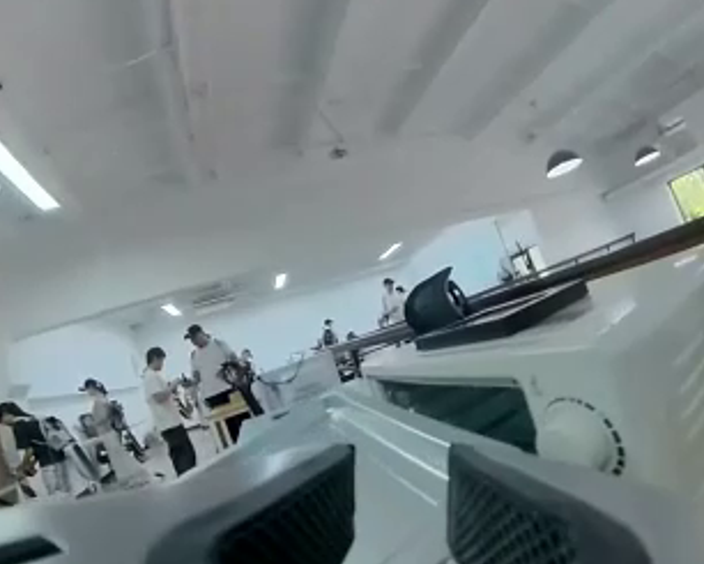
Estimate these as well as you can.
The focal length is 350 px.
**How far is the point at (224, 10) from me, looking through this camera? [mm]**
2153 mm or so.

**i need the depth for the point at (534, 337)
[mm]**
It's about 211 mm away.

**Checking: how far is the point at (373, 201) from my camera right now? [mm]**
The depth is 4432 mm.

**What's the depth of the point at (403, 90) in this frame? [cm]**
370.3 cm or so.

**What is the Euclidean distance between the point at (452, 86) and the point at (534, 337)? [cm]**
Approximately 431.0 cm.

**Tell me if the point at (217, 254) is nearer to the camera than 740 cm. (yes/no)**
yes

